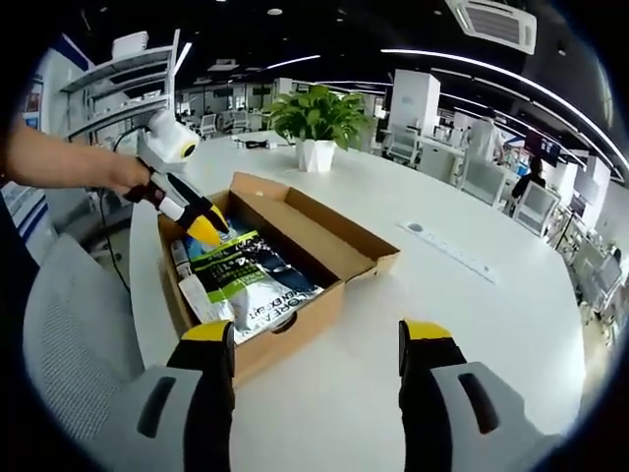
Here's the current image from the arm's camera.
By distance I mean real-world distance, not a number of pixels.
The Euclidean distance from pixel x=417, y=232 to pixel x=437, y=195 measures thirty-six centimetres.
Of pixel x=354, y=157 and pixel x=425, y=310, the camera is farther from pixel x=354, y=157.
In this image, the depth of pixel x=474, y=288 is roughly thirty-one centimetres.
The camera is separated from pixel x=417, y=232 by forty-six centimetres.
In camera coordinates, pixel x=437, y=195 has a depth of seventy centimetres.
